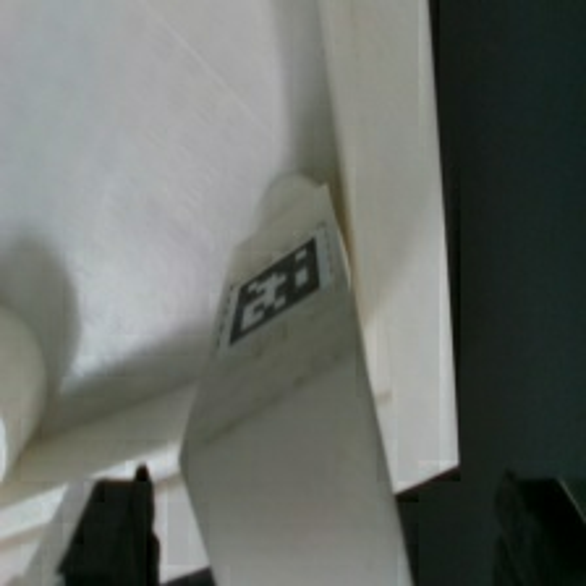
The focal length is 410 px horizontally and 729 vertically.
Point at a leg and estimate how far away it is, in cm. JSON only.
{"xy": [283, 419], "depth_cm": 6.4}
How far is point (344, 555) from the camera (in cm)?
6.9
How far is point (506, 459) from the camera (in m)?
0.171
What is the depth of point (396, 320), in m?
0.128
